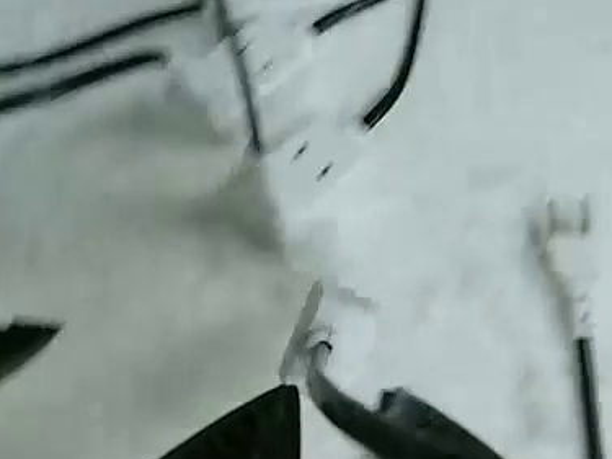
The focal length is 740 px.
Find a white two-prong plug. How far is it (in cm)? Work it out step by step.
Pixel: (560, 224)
Opposite edges: (561, 200), (568, 319)
Size in pixels = sqrt((568 - 561)^2 + (319 - 200)^2) = 119 px
Physical size: about 4.6 cm
Distance from the camera = focal length * physical size / size in pixels = 740 * 4.6 / 119 = 28.6 cm
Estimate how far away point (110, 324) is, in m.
0.272
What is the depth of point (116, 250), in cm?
27.9
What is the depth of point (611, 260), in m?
0.278
